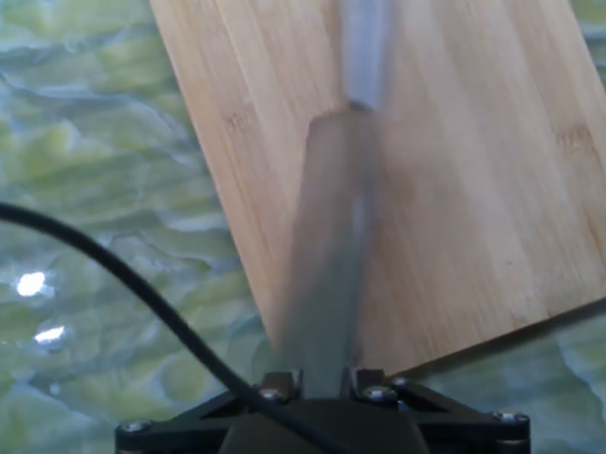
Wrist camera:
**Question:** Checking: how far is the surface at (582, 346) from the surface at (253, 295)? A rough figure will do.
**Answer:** They're about 203mm apart.

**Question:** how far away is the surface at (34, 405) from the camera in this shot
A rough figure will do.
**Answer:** It's about 364mm away.

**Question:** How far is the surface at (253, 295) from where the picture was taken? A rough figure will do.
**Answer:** The depth is 357mm.

